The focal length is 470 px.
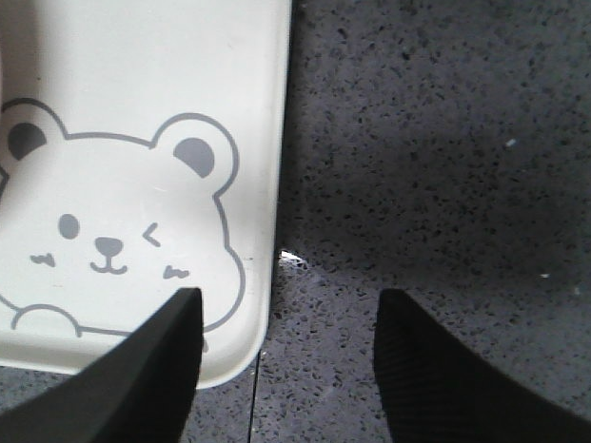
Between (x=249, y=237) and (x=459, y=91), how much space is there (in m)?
0.10

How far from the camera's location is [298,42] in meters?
0.17

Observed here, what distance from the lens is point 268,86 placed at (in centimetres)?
17.5

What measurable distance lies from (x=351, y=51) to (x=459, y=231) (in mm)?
80

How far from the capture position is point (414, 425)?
93 mm

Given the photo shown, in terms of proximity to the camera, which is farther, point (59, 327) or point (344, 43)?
point (59, 327)

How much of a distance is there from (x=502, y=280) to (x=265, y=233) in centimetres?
9.3

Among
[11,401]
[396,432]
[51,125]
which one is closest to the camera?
[396,432]

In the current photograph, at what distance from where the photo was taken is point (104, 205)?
0.625ft

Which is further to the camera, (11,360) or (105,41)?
(11,360)

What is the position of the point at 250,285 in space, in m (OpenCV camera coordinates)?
(-0.018, 0.026, 0.191)

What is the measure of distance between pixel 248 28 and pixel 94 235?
0.10 m

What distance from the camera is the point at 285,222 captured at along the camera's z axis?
7.43 inches

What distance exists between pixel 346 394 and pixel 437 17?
0.15 metres

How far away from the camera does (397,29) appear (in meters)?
0.17

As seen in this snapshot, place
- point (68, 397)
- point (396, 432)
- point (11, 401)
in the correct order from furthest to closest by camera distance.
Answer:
point (11, 401) > point (396, 432) > point (68, 397)

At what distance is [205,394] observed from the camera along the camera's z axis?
0.20m

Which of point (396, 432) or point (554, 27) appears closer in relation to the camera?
point (396, 432)

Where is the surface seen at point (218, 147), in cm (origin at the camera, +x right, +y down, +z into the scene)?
(-3.0, -2.9, 18.2)

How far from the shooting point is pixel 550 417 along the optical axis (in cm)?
6.8

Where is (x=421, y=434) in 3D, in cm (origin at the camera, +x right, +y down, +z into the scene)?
(2.3, 4.0, 9.0)

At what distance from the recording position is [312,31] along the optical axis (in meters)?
0.17

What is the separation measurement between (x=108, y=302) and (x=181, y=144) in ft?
0.24
